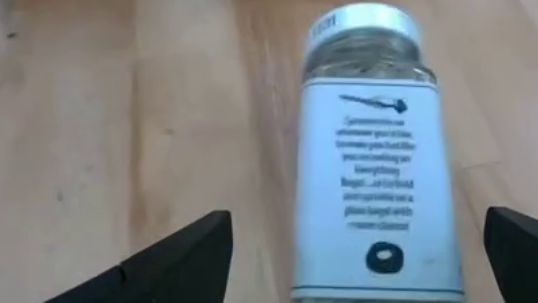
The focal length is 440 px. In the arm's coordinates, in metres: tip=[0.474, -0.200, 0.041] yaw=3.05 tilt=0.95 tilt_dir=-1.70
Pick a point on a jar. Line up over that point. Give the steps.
Jar: at (379, 188)
Where the gripper would land: (355, 222)
Offset right in the image ≈ 0.006 m
Offset up in the image ≈ 0.009 m
Image right, in the arm's axes = (cos(yaw), sin(yaw)) = (cos(3.05), sin(3.05)) = (-0.996, 0.091)
Image up, in the arm's axes = (-sin(yaw), cos(yaw)) = (-0.091, -0.996)
Move = offset right · image right + offset up · image up = 0.006 · (-0.996, 0.091) + 0.009 · (-0.091, -0.996) = (-0.007, -0.008) m
New position = tip + move = (0.474, -0.200) + (-0.007, -0.008) = (0.467, -0.208) m
Length of the move = √((-0.007)² + (-0.008)²) = 0.011 m
Lined up before the move (within 0.02 m)? 0.011 < 0.02, so yes
